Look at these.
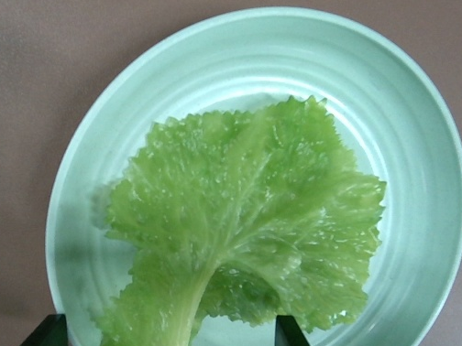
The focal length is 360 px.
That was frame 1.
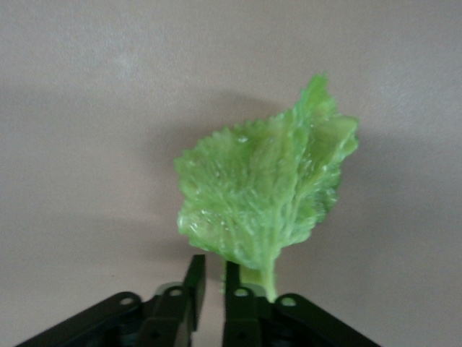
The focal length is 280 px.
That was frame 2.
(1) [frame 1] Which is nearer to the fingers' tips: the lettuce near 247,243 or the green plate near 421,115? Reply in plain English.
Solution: When the lettuce near 247,243 and the green plate near 421,115 are compared by distance to the fingertips, the closer is the lettuce.
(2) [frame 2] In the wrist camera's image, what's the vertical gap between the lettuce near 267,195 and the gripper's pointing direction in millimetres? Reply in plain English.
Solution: Seen from the wrist camera, the lettuce near 267,195 sits off the gripper axis vertically, at 56 mm up.
